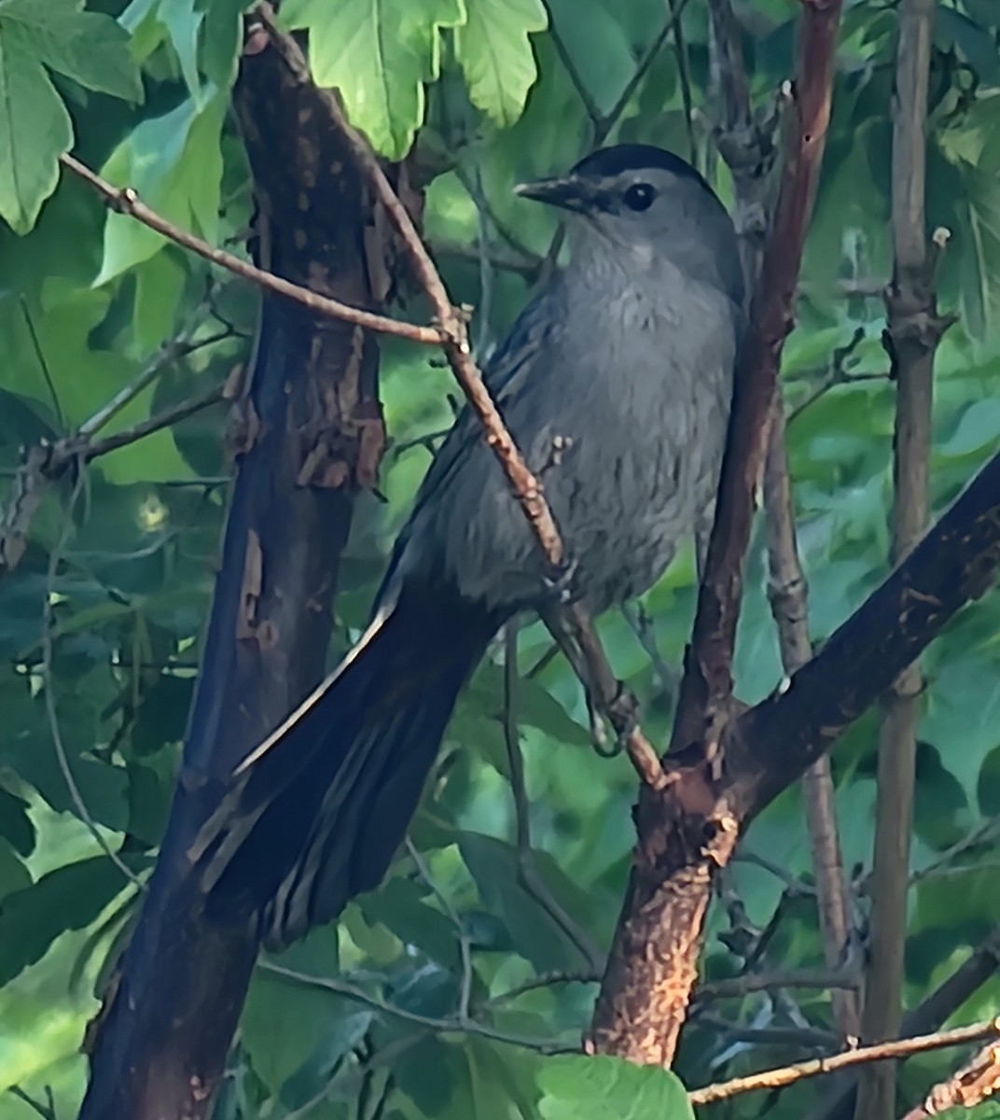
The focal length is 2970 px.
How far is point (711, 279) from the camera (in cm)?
84.0
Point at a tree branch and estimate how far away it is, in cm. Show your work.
Location: (485, 413)
Endpoints: (261, 4), (659, 782)
Size in the image = sqrt((659 - 261)^2 + (782 - 4)^2) = 874 px
True size ≈ 17.7 cm
Distance = focal length * true size / size in the image = 2970 * 17.7 / 874 = 60.1 cm
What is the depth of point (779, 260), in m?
0.602
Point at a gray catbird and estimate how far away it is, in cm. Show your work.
Location: (481, 553)
Endpoints: (263, 934), (716, 201)
Size in the image = sqrt((716 - 263)^2 + (934 - 201)^2) = 862 px
True size ≈ 23.3 cm
Distance = focal length * true size / size in the image = 2970 * 23.3 / 862 = 80.3 cm
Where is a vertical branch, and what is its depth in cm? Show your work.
Location: (791, 661)
Endpoints: (777, 401), (849, 1037)
Size in the image = sqrt((849 - 777)^2 + (1037 - 401)^2) = 640 px
True size ≈ 15.2 cm
Distance = focal length * true size / size in the image = 2970 * 15.2 / 640 = 70.5 cm
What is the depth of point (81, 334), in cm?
76.7
